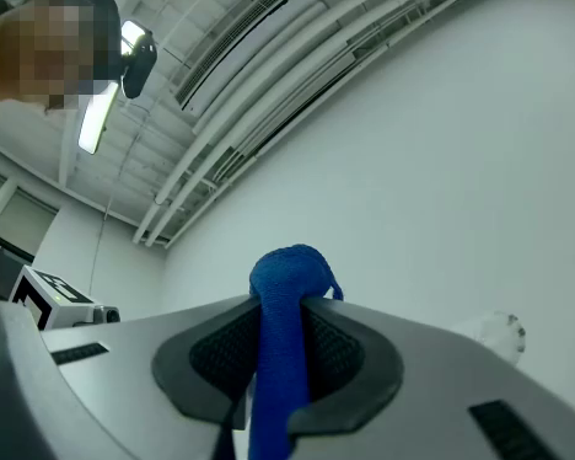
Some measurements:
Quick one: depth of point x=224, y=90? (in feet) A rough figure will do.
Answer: 4 ft
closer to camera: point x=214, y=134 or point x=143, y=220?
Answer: point x=214, y=134
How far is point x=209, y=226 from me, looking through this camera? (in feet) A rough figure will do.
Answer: 6 ft
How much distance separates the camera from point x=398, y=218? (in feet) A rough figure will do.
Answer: 2 ft
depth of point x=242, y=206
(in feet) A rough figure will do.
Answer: 5 ft
